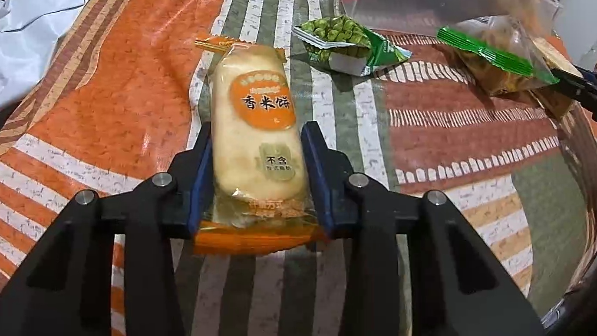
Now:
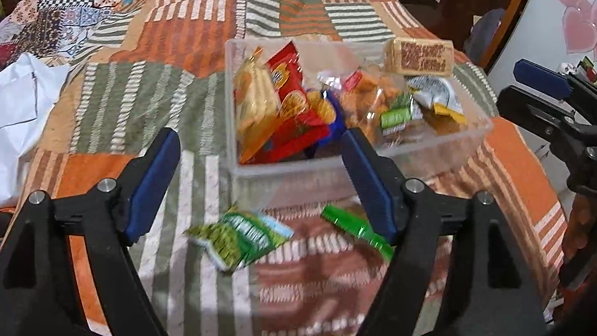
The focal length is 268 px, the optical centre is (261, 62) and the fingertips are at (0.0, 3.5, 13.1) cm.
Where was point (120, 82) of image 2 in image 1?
out of view
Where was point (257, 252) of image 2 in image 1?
[384, 57]
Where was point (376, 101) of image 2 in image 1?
out of view
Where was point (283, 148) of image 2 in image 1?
out of view
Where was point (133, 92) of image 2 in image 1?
out of view
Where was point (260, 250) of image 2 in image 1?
[386, 54]
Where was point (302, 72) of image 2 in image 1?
out of view
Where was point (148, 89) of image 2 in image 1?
out of view
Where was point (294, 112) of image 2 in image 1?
out of view
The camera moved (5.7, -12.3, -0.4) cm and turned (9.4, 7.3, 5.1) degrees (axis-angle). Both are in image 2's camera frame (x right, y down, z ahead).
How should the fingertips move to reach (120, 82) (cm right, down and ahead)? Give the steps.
Same point in image 1: out of view, so can't triangulate
Depth: about 29.0 cm
Right of the camera: about -17.1 cm
Down from the camera: about 2.5 cm
Offset = (right, down, depth) - fingertips = (-17.1, 2.5, 29.0) - (0.0, 3.5, 13.1) = (-17.1, -1.0, 15.9) cm
Would closing now pinch that exact spot? no
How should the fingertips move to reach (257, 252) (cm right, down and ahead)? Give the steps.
Same point in image 1: (384, 57)
Lens distortion: too large to triangulate
Depth: about 15.8 cm
Right of the camera: about -0.3 cm
Down from the camera: about 13.8 cm
Offset = (right, down, depth) - fingertips = (-0.3, 13.8, 15.8) - (0.0, 3.5, 13.1) = (-0.3, 10.3, 2.7) cm
Would closing now pinch that exact spot? no
